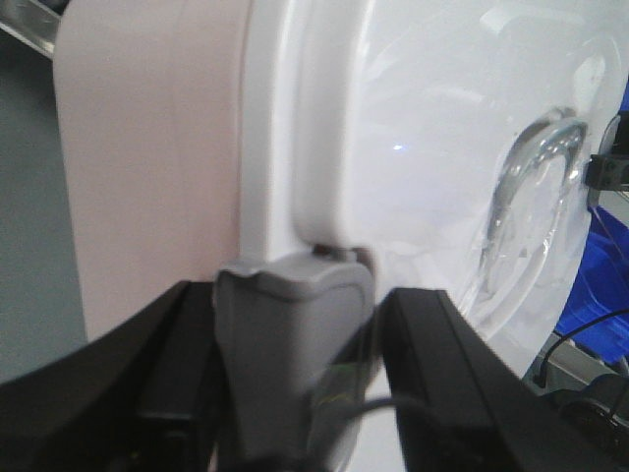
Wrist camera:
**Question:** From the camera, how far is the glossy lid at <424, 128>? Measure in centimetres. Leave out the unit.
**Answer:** 12

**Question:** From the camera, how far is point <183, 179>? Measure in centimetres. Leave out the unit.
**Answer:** 11

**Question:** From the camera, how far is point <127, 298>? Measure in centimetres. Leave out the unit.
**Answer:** 14

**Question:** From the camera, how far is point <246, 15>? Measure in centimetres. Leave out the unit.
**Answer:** 9

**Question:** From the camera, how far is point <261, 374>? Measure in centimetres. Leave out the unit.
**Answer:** 9

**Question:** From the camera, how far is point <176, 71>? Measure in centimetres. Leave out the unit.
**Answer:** 10

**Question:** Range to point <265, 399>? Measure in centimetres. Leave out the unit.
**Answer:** 10

